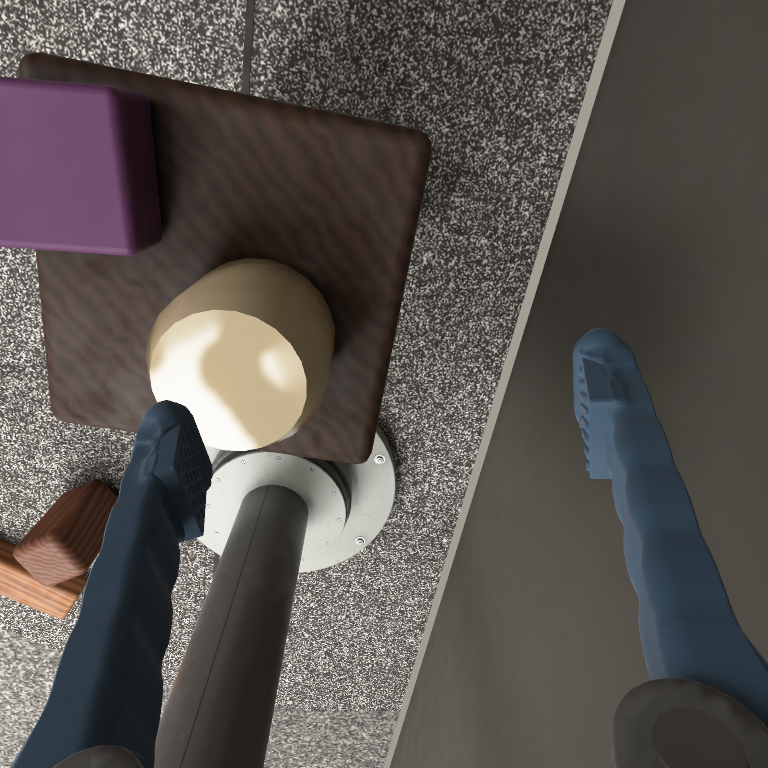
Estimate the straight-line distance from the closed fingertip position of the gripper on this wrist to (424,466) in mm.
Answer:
1112

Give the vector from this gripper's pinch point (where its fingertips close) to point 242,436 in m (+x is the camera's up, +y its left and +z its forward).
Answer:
(-0.024, 0.086, 0.140)

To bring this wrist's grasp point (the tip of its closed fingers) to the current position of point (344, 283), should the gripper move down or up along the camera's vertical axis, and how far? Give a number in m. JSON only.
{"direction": "up", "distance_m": 0.079}

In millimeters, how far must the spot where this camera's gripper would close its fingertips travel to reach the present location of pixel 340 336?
215

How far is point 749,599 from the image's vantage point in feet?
1.470

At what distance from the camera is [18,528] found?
1328 millimetres

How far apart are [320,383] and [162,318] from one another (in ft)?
0.320

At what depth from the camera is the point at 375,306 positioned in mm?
376

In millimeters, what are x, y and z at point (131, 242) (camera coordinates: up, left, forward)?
(84, 149, 308)

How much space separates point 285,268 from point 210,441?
0.126 m

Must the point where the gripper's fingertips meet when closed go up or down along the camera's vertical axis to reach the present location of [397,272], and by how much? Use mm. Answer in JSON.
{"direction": "up", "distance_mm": 86}

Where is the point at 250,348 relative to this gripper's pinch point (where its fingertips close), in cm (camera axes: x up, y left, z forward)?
(2.7, 7.5, 11.6)

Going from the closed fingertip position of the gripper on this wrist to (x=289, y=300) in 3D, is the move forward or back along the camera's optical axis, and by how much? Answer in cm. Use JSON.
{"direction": "forward", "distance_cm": 13.1}

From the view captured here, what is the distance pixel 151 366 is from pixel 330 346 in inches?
4.34

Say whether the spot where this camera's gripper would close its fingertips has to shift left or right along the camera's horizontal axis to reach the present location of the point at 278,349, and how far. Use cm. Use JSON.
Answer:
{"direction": "left", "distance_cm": 5.9}

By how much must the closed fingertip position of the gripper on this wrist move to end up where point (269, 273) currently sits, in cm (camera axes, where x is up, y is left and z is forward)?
(7.8, 7.3, 15.5)

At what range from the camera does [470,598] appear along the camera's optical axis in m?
1.198

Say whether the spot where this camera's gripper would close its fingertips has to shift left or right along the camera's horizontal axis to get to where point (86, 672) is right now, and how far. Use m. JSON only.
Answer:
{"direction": "left", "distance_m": 0.049}

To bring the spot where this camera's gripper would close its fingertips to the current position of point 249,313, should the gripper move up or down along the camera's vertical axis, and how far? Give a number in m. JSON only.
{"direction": "up", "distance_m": 0.046}

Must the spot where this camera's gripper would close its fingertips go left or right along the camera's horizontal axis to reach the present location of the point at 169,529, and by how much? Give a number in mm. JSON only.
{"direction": "left", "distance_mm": 56}
